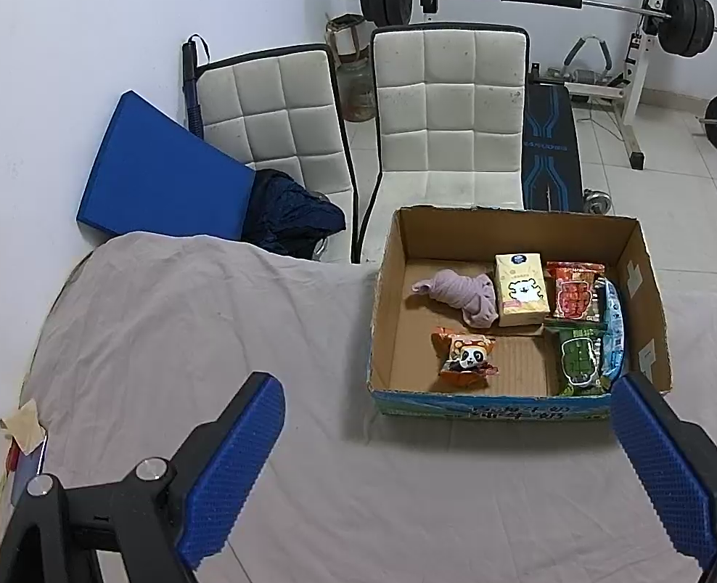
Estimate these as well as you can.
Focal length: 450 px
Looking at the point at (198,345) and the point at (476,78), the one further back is the point at (476,78).
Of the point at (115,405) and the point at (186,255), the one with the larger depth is the point at (186,255).
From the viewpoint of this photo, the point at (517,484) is 45.6 centimetres away.
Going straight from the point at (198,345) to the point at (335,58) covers 162.9 centimetres.
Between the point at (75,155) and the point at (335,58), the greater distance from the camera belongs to the point at (335,58).
